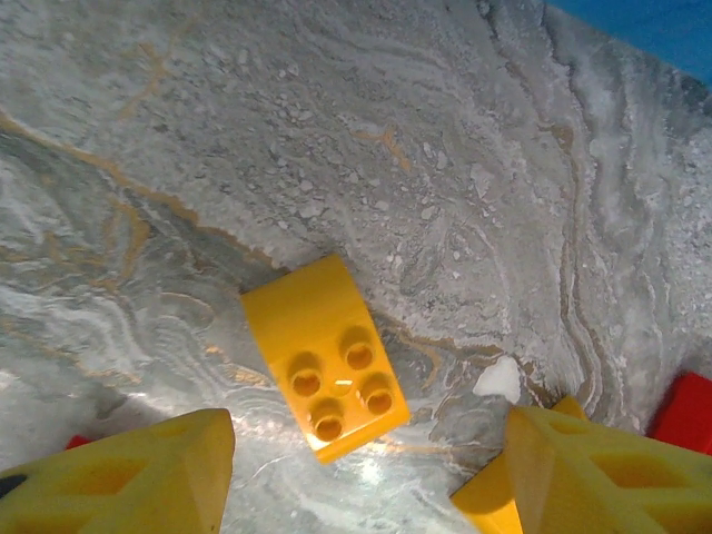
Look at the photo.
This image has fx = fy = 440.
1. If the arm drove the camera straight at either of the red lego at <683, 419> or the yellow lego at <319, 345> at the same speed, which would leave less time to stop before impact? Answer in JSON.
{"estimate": "the yellow lego"}
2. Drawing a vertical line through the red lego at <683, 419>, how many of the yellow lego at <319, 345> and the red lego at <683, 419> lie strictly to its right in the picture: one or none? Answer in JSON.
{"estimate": "none"}
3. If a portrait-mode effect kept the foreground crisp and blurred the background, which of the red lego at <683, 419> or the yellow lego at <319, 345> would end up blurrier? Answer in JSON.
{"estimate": "the red lego"}
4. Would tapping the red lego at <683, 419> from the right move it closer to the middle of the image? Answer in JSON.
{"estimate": "yes"}
